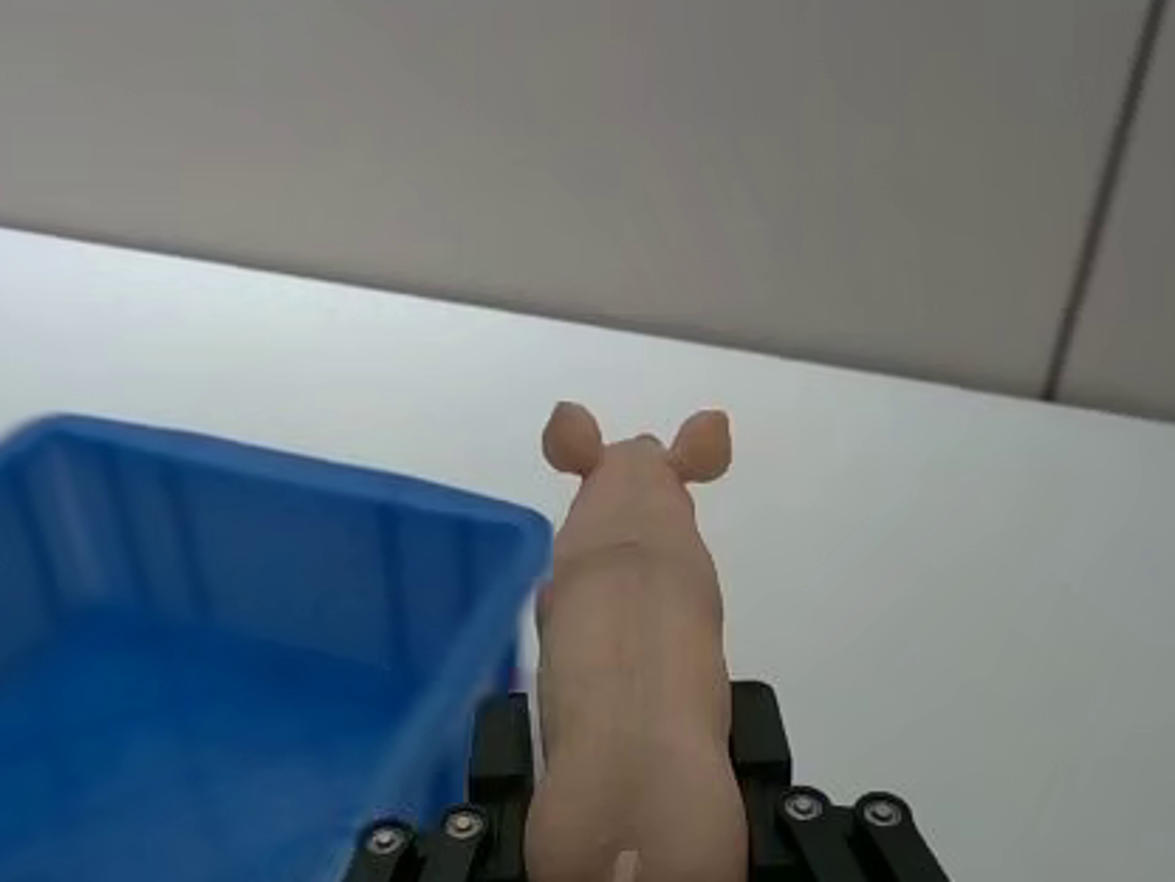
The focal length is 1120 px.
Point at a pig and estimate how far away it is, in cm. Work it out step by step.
Position in the image: (628, 643)
Endpoints: (535, 681), (727, 681)
Apparent span = 727 - 535 = 192 px
Real span ~ 2.6 cm
Depth = focal length * real span / apparent span = 1120 * 2.6 / 192 = 15.2 cm
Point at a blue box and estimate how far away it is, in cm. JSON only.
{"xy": [122, 504], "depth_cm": 36.0}
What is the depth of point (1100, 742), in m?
0.35
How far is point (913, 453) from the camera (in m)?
0.49
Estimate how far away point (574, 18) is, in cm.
51.0
